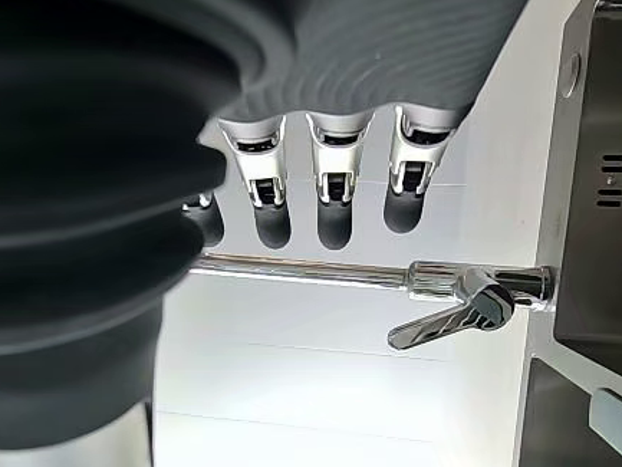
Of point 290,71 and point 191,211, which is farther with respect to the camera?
point 191,211

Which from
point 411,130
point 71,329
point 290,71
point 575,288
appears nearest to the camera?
point 71,329

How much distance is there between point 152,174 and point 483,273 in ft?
1.281

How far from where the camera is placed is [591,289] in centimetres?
40.1

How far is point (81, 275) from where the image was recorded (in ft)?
0.201

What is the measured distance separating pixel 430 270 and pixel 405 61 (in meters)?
0.347

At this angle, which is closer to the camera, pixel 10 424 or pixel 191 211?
pixel 10 424

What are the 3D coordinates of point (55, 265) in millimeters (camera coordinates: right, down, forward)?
(-33, 4, 59)

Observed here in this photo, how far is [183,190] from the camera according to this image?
2.83 inches

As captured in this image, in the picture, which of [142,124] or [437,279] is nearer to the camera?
[142,124]

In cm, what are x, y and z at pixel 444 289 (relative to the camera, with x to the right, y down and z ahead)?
(12.6, 5.3, 42.1)

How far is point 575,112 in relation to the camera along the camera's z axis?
0.407m

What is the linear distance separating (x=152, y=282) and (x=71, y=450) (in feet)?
0.099

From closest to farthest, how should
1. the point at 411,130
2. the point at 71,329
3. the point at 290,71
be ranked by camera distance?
the point at 71,329 < the point at 290,71 < the point at 411,130

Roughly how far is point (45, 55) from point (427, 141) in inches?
4.87

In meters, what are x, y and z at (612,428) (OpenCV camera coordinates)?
(0.187, 0.121, 0.266)

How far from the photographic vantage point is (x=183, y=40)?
2.49 inches

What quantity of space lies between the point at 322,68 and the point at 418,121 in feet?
0.163

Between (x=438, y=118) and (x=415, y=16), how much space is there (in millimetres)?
46

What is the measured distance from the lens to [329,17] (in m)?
0.084

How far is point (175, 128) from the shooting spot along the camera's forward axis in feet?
0.228

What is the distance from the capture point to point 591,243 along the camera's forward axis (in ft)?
1.321

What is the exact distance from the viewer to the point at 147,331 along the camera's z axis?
0.074 m
